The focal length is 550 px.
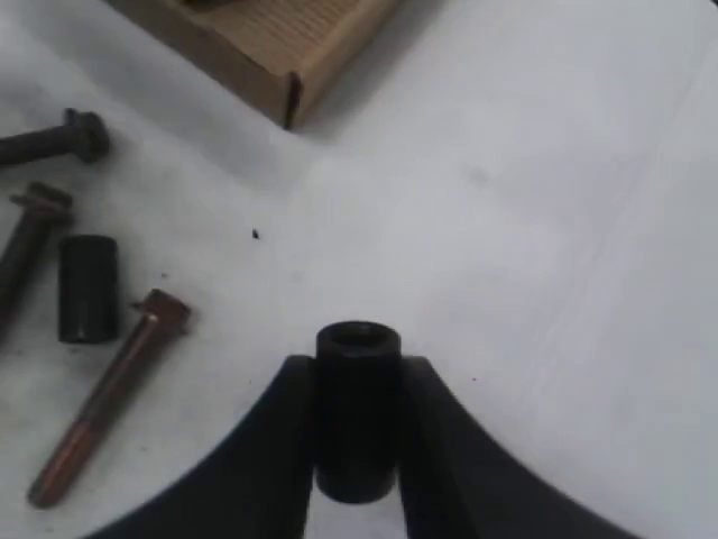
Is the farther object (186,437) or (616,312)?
(616,312)

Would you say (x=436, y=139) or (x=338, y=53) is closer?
(x=338, y=53)

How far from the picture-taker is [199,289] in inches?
7.95

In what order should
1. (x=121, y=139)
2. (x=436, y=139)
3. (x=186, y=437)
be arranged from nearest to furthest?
(x=186, y=437) → (x=121, y=139) → (x=436, y=139)

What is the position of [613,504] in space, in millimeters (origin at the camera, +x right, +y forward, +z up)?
(94, 206, -96)

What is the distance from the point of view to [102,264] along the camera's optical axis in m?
0.186

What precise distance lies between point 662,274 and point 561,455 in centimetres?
9.0

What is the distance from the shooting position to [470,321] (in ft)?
0.710

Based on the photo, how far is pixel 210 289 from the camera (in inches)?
7.97

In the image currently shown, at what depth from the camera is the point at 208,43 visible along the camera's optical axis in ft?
0.633

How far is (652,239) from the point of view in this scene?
0.788 ft

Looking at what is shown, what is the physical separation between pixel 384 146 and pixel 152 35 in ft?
0.337

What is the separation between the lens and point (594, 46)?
0.262m

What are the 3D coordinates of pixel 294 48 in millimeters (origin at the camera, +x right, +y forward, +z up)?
(-28, 231, 82)

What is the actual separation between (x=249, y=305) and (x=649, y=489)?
0.166 meters

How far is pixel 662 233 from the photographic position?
24.2cm

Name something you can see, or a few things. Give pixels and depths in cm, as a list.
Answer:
- counter [539, 225]: 23.3 cm
- sleeve [357, 417]: 10.5 cm

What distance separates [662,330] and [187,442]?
19.1 cm
